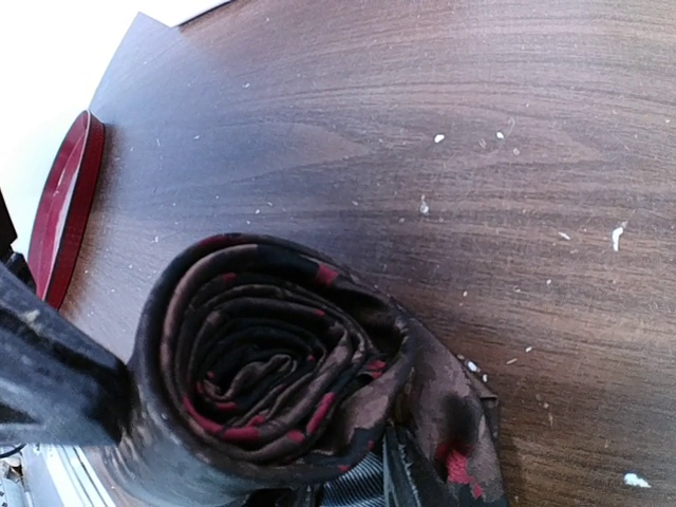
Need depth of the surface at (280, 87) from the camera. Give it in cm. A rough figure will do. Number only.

17

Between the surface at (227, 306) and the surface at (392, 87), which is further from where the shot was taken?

surface at (392, 87)

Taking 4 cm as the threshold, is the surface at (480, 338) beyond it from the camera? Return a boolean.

true

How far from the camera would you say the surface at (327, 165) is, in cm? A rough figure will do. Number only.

14

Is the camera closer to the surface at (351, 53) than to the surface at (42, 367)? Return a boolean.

false

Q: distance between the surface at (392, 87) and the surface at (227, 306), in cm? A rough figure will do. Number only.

11

